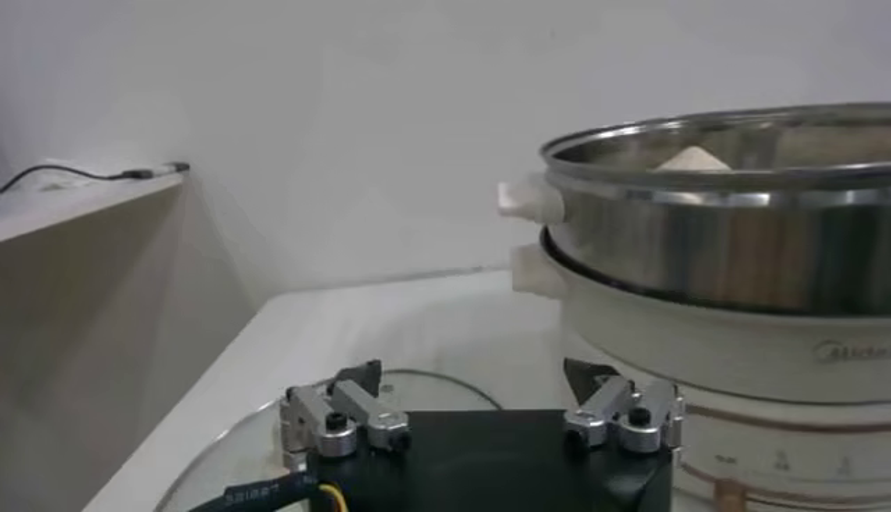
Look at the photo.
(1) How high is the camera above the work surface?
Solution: 27.5 cm.
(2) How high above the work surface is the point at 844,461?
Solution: 5.9 cm.
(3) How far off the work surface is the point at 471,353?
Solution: 0.0 cm.
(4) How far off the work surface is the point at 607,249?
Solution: 17.0 cm.
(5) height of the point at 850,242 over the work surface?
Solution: 18.7 cm.
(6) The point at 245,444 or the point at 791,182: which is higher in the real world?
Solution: The point at 791,182.
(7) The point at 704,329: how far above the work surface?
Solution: 13.4 cm.
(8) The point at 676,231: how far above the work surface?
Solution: 19.0 cm.
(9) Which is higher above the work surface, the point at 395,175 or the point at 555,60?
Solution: The point at 555,60.
